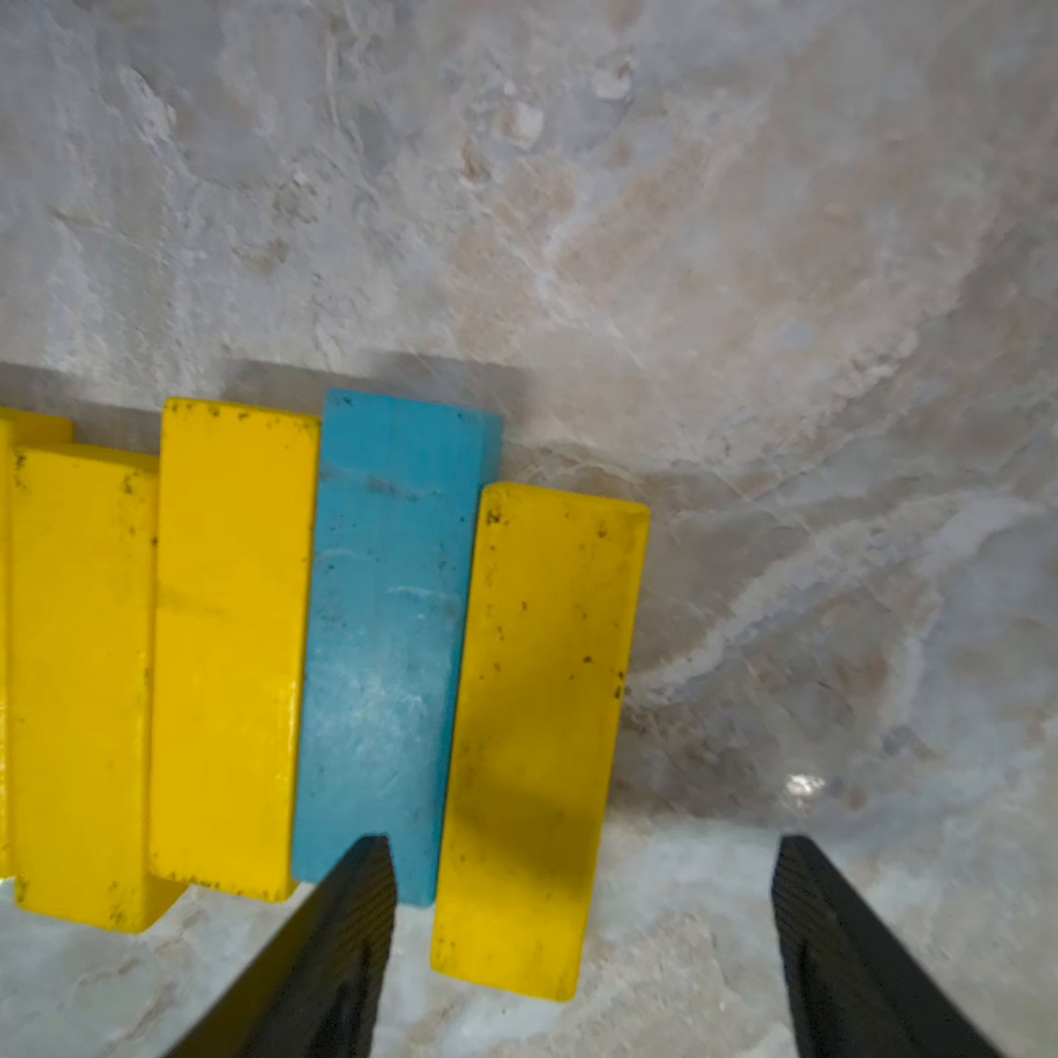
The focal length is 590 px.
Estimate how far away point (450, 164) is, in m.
0.109
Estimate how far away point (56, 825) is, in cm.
11.8
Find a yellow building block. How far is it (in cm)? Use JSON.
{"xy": [235, 504], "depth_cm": 10.6}
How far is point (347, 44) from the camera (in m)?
0.108
